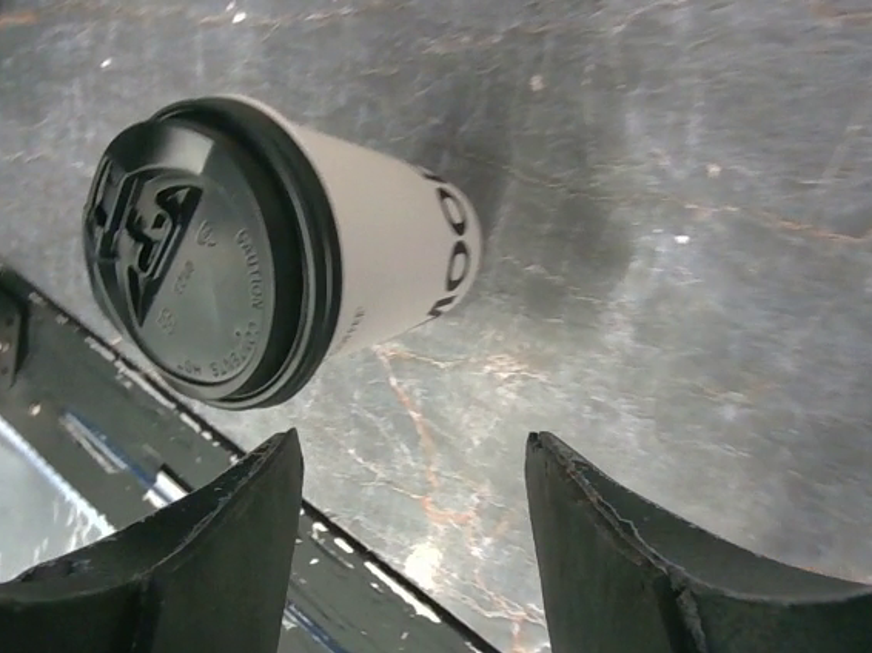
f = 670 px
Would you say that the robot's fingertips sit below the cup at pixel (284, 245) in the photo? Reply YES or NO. YES.
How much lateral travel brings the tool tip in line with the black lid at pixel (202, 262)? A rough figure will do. Best guess: 2 inches to the left.
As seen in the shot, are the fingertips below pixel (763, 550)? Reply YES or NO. NO.
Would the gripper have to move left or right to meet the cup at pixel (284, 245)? The cup at pixel (284, 245)? left.
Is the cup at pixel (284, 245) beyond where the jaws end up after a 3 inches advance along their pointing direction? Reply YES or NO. NO
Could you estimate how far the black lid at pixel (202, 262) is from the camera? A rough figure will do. Looks like 7 inches.
